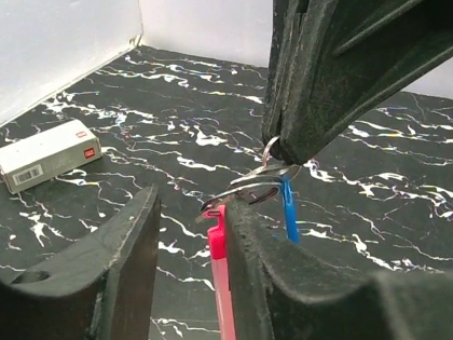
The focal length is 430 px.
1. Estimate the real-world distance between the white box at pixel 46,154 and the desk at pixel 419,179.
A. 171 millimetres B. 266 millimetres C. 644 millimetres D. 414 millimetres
D. 414 millimetres
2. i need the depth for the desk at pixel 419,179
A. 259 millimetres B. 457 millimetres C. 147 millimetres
B. 457 millimetres
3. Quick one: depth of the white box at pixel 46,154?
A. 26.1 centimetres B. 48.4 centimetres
B. 48.4 centimetres
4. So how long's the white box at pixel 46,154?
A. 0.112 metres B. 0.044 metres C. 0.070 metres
A. 0.112 metres
